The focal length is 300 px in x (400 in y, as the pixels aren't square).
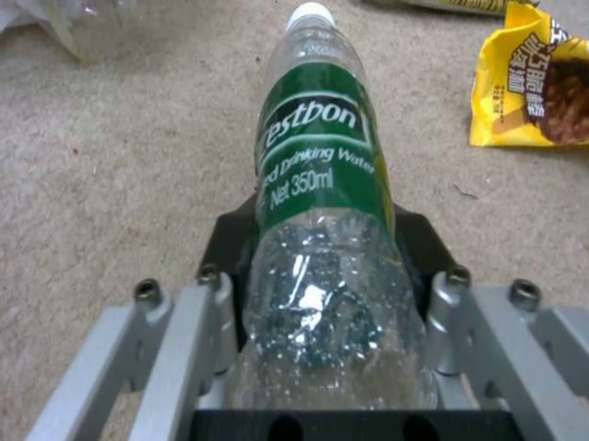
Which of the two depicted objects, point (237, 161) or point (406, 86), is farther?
point (406, 86)

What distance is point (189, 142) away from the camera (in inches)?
6.57

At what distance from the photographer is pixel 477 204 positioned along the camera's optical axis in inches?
7.00

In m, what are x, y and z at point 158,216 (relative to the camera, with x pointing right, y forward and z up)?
(-0.066, 0.144, 0.002)

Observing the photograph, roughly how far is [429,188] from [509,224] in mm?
48

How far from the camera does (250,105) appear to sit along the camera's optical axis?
18.7 centimetres

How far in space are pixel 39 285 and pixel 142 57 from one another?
0.121m

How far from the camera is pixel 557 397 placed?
0.054 meters

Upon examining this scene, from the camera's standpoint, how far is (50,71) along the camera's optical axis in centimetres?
17.5

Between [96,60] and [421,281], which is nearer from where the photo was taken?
[421,281]

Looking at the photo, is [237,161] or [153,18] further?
[153,18]

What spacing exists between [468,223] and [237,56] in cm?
16.9

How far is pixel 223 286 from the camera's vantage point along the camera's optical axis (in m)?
0.085

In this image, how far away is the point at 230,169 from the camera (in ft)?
0.535

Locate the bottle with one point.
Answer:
[315,152]

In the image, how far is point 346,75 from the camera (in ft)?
0.408

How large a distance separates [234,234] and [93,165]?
9.8cm

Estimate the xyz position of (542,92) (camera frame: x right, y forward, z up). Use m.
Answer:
(0.162, 0.193, 0.064)
